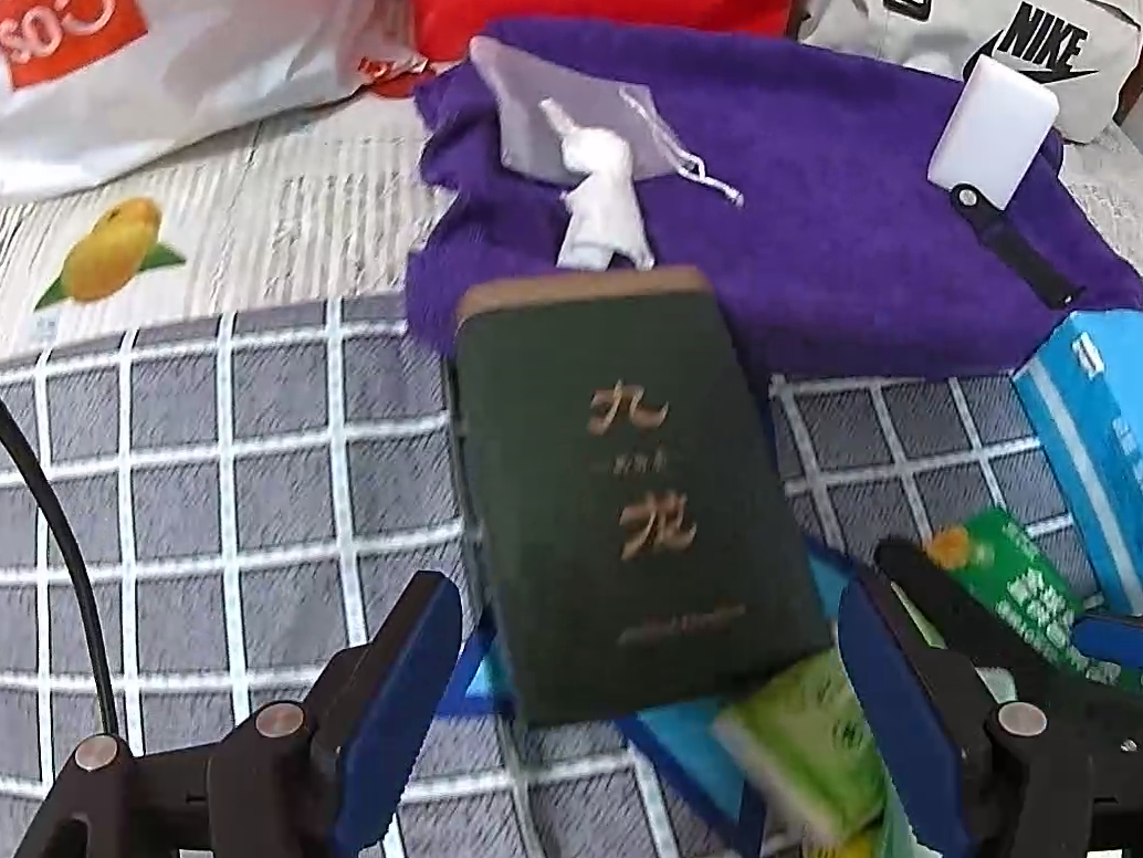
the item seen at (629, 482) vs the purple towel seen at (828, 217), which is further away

the purple towel

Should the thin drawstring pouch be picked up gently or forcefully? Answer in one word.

Gently

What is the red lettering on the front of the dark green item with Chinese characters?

The lettering is gold, not red.

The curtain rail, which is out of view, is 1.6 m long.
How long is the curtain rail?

The curtain rail is 1.6 m long.

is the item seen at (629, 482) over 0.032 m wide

yep

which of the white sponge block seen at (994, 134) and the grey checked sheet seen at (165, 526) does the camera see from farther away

the white sponge block

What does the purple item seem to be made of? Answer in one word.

Fabric

